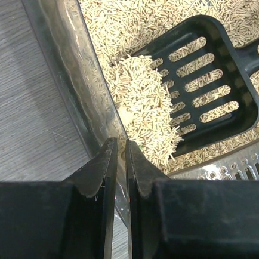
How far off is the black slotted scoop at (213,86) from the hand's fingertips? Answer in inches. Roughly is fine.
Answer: 4
